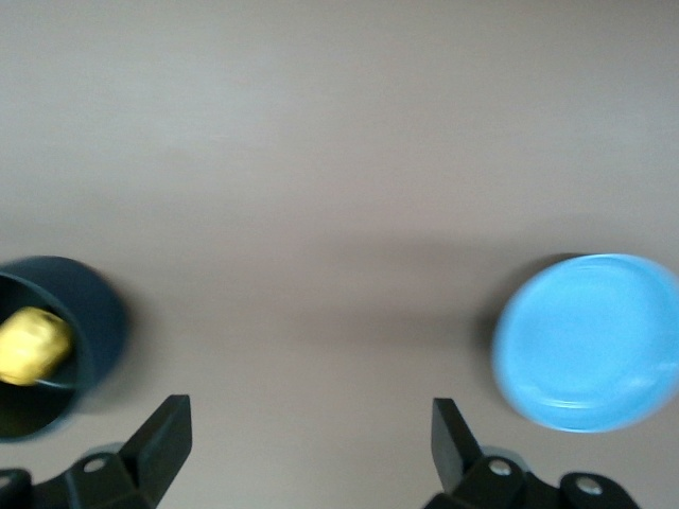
the pot at (x=98, y=318) distance along gripper axis	231 millimetres
remaining fingertip advance to the plate at (x=589, y=343)	271 millimetres
the pot at (x=98, y=318) L/R of the jaws	left
